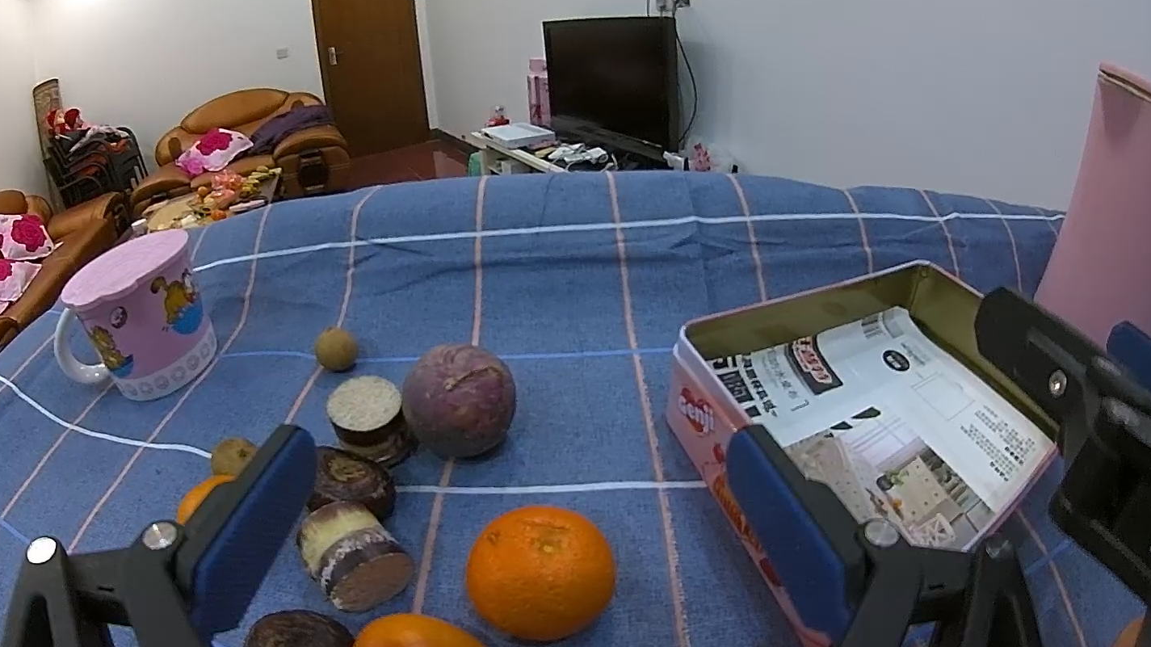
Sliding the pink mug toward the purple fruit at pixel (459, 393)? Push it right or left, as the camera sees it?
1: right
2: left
1
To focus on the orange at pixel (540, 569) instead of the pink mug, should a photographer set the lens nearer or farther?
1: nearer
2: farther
1
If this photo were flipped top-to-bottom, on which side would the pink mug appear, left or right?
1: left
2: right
1
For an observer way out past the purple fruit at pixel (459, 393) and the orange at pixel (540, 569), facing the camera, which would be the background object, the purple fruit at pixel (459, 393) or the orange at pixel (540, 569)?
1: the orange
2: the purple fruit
1
